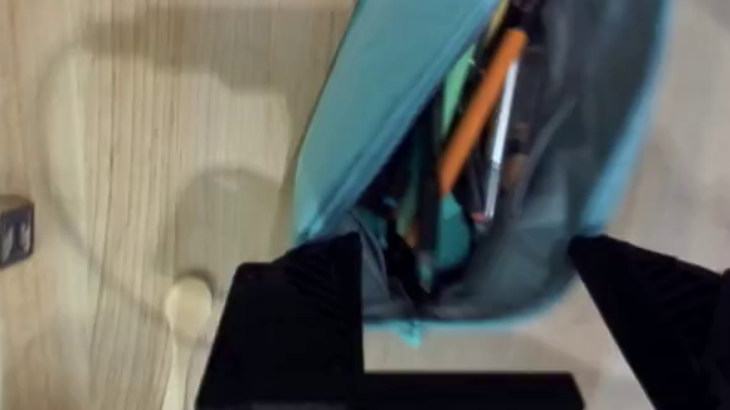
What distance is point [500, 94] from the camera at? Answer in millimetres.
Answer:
233 millimetres.
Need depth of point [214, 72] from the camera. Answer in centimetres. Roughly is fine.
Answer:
24 centimetres.
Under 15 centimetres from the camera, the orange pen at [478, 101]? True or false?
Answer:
False.
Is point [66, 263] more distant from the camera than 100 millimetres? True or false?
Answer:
True.
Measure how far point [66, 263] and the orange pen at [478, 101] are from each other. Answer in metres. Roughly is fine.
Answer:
0.23 metres.
